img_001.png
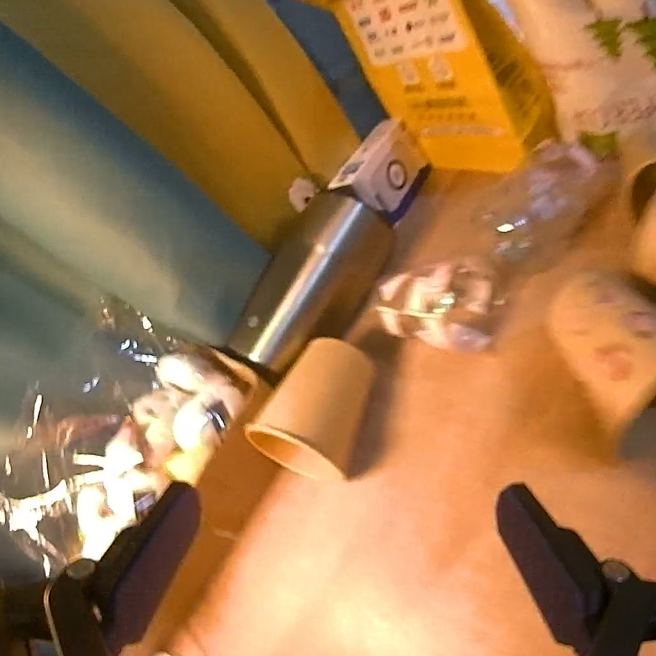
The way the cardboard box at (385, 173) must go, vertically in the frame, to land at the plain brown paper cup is down.
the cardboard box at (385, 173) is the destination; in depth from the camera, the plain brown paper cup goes farther
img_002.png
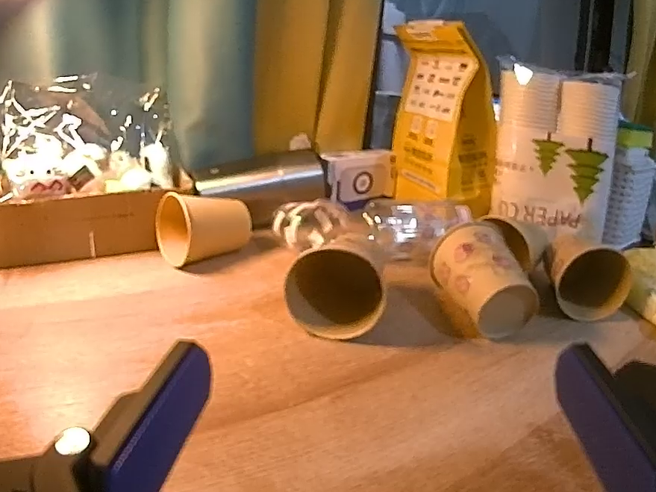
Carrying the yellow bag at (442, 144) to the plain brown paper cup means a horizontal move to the left in the frame.
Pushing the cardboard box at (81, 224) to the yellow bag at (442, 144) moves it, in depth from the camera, farther
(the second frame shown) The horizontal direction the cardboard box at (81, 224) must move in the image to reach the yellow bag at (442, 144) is right.
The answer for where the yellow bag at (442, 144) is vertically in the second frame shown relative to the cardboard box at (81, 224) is up.
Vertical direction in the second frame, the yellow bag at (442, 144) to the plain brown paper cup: down.
